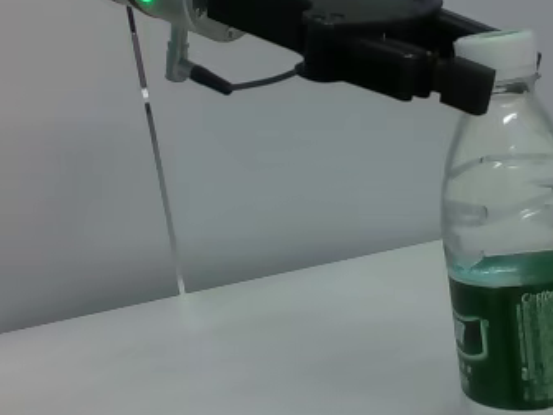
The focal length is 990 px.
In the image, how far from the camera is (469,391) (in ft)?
1.44

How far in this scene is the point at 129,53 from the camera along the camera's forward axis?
0.81m

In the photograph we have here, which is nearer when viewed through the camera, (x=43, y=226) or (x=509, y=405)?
(x=509, y=405)

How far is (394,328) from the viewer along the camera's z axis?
0.67 metres

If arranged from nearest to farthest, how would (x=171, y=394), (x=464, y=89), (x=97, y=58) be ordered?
(x=464, y=89) < (x=171, y=394) < (x=97, y=58)

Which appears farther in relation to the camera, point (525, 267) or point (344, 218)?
point (344, 218)

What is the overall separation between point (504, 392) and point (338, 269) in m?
0.41

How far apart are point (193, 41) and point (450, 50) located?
42.1 cm

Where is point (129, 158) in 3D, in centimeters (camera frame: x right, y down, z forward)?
(-11.9, -3.9, 82.6)

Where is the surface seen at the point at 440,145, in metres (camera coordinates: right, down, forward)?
(0.143, -0.054, 0.865)

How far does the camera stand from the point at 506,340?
0.41 metres

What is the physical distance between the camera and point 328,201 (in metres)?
0.86

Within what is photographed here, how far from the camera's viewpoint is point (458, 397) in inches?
21.33

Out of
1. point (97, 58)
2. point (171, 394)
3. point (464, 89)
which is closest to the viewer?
point (464, 89)

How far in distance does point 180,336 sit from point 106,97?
21.3cm

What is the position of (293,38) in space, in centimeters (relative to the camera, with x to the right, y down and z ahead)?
(0.7, -7.2, 42.5)

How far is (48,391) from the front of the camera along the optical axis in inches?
25.92

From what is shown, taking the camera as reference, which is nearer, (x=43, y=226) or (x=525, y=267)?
(x=525, y=267)

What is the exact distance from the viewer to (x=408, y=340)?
643 millimetres

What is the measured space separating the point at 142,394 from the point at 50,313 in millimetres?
237

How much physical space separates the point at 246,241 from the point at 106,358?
0.19 metres

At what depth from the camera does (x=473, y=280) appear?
42.1 cm

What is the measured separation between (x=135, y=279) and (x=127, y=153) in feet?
0.34
